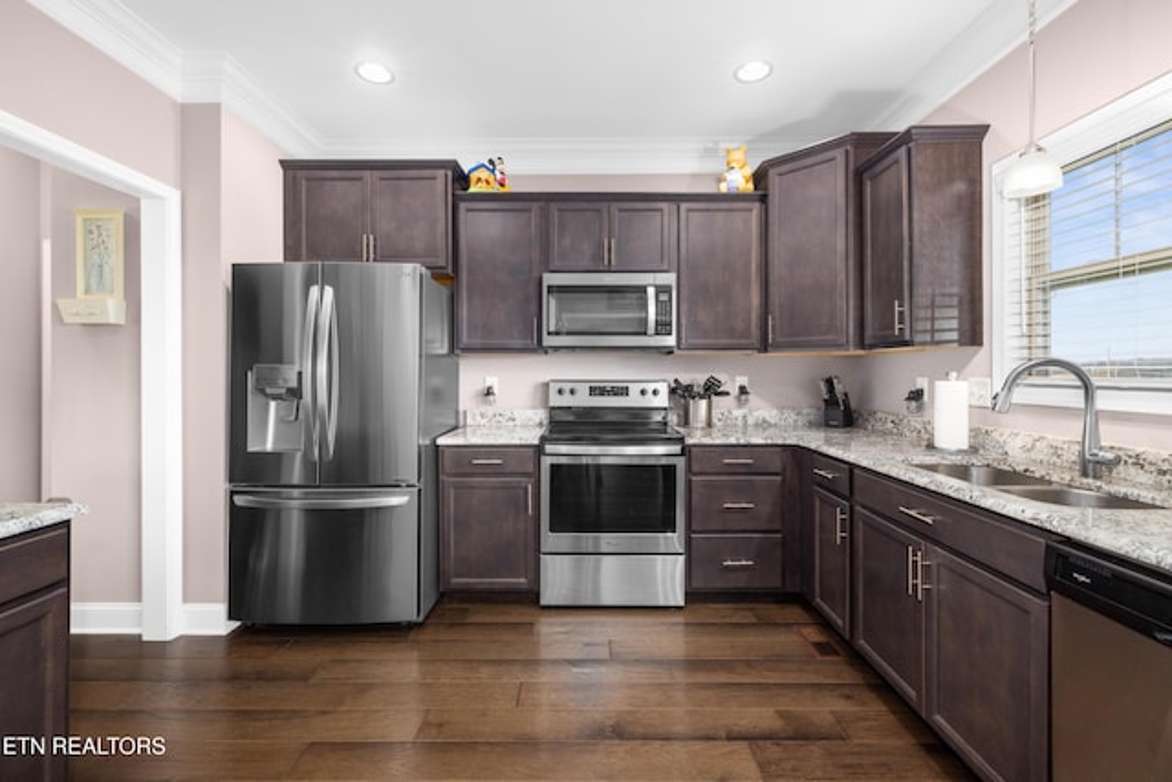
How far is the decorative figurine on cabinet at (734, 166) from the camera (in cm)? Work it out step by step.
Opposite edges: (736, 147), (736, 192)
Real size ≈ 27.2 cm
Apparent size = 192 − 147 = 45 px
Focal length ≈ 570 px
Distance from the camera = focal length × real size ÷ apparent size = 570 × 27.2 ÷ 45 = 344.5 cm
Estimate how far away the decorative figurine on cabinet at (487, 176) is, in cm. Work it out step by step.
Opposite edges: (466, 173), (507, 173)
Real size ≈ 24.4 cm
Apparent size = 507 − 466 = 41 px
Distance from the camera = focal length × real size ÷ apparent size = 570 × 24.4 ÷ 41 = 339.2 cm
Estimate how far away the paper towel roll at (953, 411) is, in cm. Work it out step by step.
Opposite edges: (950, 379), (950, 451)
Real size ≈ 30.2 cm
Apparent size = 451 − 379 = 72 px
Distance from the camera = focal length × real size ÷ apparent size = 570 × 30.2 ÷ 72 = 239.1 cm
